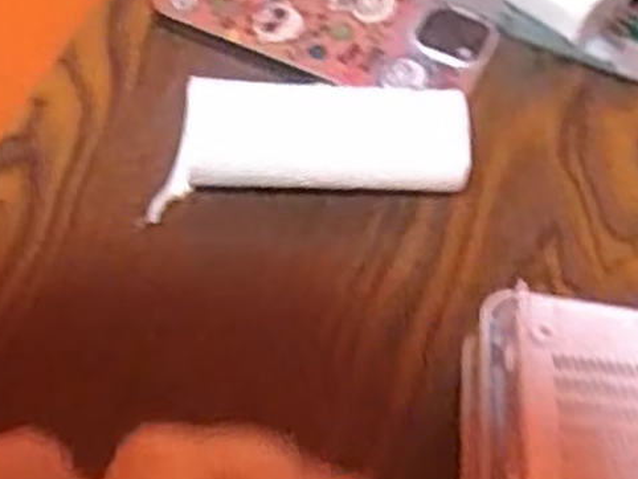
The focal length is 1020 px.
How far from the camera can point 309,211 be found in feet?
1.277

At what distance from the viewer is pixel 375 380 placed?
1.165ft

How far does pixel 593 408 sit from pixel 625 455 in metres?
0.017

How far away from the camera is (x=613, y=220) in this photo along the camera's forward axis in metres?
0.403

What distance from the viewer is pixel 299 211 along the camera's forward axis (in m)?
0.389

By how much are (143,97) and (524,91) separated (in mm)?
163

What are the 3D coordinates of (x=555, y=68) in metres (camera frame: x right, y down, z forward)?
(0.106, -0.077, 0.450)

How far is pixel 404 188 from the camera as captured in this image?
0.392 m

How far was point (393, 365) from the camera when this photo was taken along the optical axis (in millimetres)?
359

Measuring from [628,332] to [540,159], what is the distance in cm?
9.8

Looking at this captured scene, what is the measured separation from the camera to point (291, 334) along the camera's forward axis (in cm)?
36.0

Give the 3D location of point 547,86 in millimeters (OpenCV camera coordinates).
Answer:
(100, -67, 443)

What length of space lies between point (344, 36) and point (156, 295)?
14.6cm

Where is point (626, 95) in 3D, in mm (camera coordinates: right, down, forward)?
(135, -63, 445)

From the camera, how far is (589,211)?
40.5cm

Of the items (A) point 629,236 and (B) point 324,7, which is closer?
(A) point 629,236

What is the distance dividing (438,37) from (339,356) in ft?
0.511

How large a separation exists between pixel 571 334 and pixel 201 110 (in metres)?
0.156

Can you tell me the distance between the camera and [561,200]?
0.407 m
